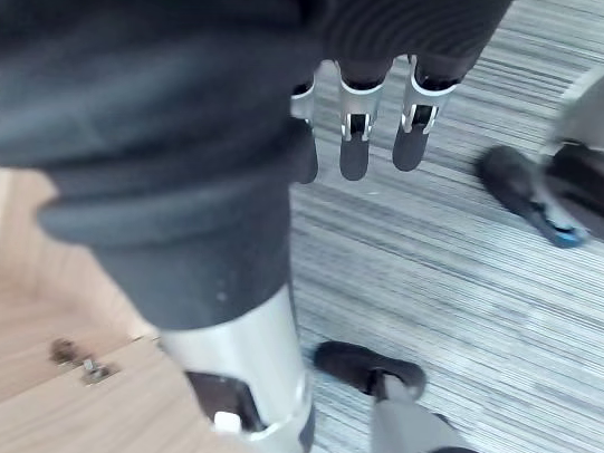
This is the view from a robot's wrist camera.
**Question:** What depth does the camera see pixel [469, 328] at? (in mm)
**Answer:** 531 millimetres

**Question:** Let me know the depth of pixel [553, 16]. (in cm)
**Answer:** 49.8 centimetres

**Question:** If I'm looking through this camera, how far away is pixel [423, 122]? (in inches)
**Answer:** 6.9 inches

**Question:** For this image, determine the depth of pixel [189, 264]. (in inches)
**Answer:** 3.1 inches

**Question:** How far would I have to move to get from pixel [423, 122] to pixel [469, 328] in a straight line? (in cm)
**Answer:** 46.7 centimetres

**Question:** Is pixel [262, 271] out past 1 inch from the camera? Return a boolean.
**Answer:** true

